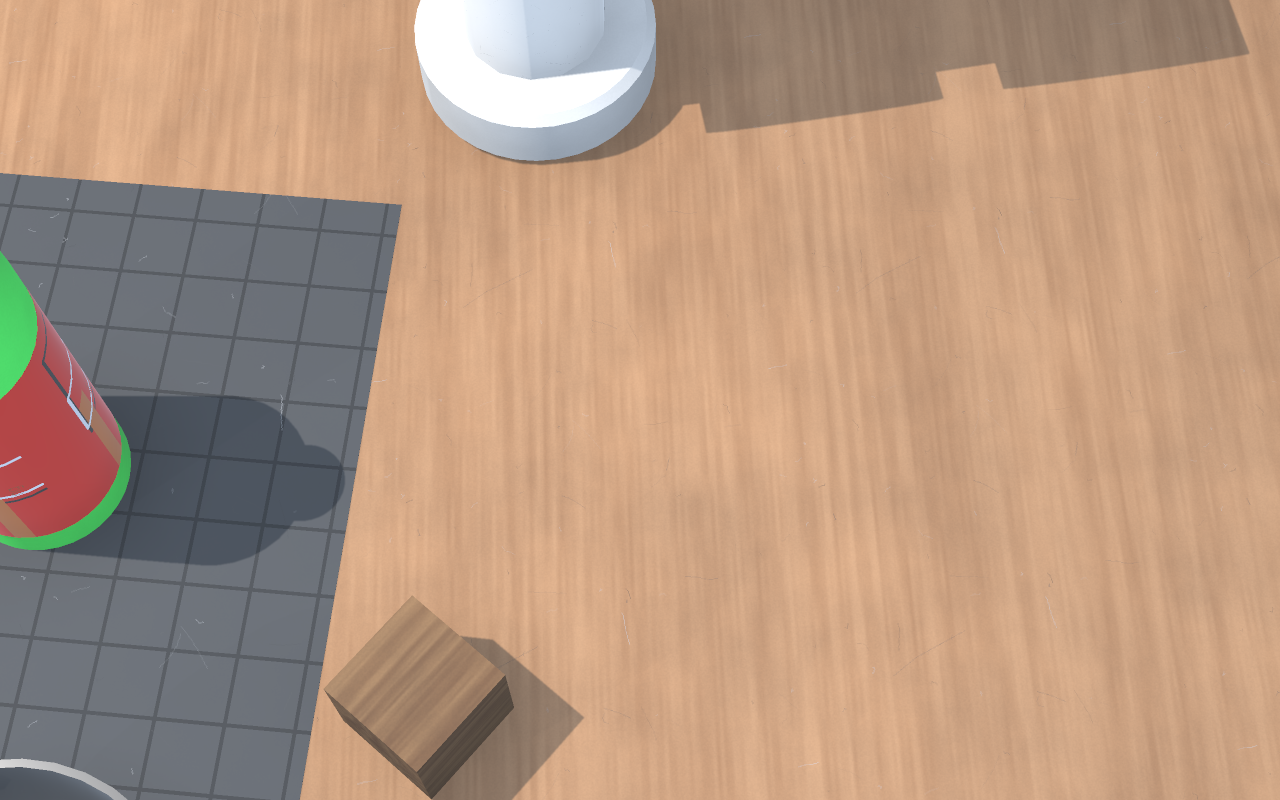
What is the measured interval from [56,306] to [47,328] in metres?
0.14

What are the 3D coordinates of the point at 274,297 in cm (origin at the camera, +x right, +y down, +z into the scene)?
(-16.0, -4.5, 78.6)

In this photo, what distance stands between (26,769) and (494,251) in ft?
0.96

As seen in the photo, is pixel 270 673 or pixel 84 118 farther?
pixel 84 118

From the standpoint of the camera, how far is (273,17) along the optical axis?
2.780ft

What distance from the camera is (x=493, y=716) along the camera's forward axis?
0.69 m

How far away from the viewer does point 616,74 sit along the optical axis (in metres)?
0.79

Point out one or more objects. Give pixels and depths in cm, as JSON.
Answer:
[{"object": "block", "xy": [421, 696], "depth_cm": 66.3}]

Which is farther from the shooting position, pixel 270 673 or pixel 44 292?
pixel 44 292

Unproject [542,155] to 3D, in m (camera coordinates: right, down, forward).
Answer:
(-0.044, -0.110, 0.805)

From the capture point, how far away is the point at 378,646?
0.67 meters

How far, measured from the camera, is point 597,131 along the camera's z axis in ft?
2.63

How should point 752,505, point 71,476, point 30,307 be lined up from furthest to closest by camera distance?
point 752,505 > point 71,476 > point 30,307

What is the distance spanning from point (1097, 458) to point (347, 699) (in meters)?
0.33

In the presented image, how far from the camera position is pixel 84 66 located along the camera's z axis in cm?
83.7

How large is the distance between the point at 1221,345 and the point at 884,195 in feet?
0.53

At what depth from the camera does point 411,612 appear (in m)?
0.68

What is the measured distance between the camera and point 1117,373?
2.520ft
